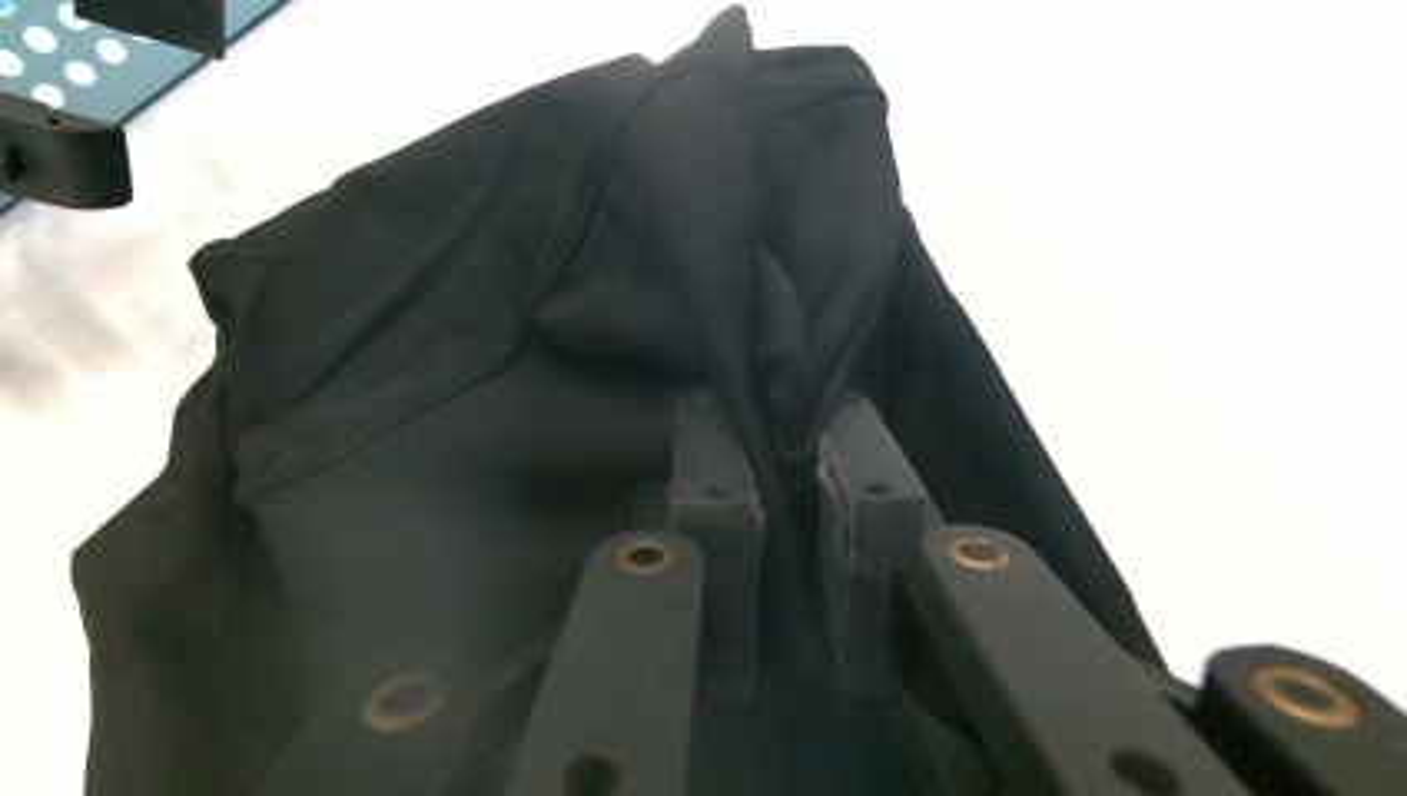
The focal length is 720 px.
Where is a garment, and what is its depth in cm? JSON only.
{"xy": [638, 240], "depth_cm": 14.6}
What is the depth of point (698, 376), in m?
0.13
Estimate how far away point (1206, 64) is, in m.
0.18
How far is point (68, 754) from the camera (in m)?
0.17
